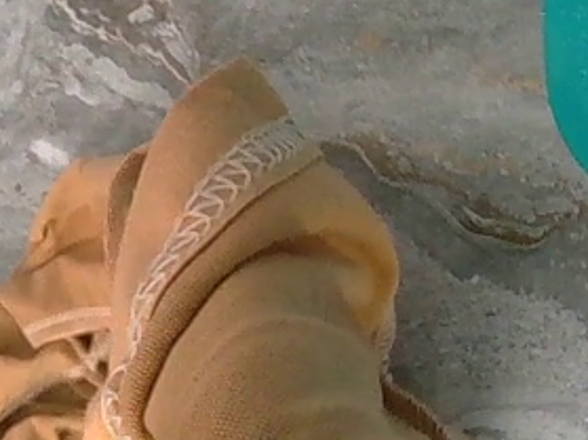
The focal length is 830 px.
what is distance of point 412,140 to the camera
(a) 469 millimeters
(b) 200 millimeters
(c) 306 millimeters
Answer:
c
What's the camera depth reading for point 180,245?
(a) 68 millimeters
(b) 96 millimeters
Answer:
b
In this picture, how far from the camera is point 11,131?
(a) 783 millimeters
(b) 445 millimeters
(c) 2421 millimeters
(d) 1376 millimeters
Answer:
b
Work out how far point 197,287 is from the camera's viewpoint.
(a) 59 millimeters
(b) 92 millimeters
(c) 144 millimeters
Answer:
b
camera to point 357,401 distance pls
(a) 78 millimeters
(b) 159 millimeters
Answer:
a
Range to point 376,22?
(a) 163 millimeters
(b) 310 millimeters
Answer:
b
How far is point 197,287 away from point 405,249?
(a) 226 millimeters
(b) 36 millimeters
(c) 66 millimeters
(d) 122 millimeters
Answer:
a
So how far away from us is point 405,249 in this picture?
(a) 674 millimeters
(b) 1453 millimeters
(c) 3133 millimeters
(d) 312 millimeters
Answer:
d
